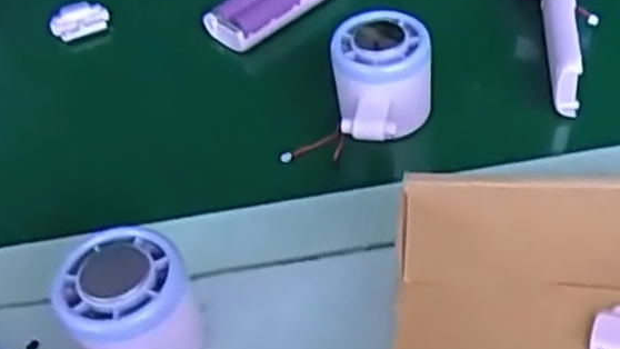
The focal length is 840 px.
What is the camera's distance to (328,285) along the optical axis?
408 mm

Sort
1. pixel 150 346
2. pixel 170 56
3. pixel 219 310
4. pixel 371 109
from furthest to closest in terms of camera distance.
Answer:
pixel 170 56, pixel 371 109, pixel 219 310, pixel 150 346

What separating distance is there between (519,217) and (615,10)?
57.8cm

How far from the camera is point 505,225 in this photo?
1.238ft

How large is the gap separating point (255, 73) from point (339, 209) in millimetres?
171

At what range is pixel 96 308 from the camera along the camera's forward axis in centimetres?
35.9

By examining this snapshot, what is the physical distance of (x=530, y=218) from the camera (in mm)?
381

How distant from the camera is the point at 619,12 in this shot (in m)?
0.876

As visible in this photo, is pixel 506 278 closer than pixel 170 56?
Yes

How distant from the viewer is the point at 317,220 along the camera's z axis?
42.9cm

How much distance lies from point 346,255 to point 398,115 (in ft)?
0.314

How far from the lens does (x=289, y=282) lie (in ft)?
1.347

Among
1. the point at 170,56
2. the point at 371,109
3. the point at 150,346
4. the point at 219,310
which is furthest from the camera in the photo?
the point at 170,56

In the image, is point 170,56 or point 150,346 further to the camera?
point 170,56

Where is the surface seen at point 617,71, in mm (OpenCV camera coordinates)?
(331, -111, 881)

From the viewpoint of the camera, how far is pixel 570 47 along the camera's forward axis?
1.539 feet

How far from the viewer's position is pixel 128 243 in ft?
1.231

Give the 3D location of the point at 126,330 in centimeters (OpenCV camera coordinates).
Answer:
(-7.5, 6.5, 35.1)

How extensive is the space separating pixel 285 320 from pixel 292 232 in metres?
0.049

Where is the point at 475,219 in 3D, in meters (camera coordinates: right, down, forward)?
(0.075, 0.020, 0.373)

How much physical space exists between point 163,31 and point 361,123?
46.3 cm

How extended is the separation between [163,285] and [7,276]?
6.11 inches
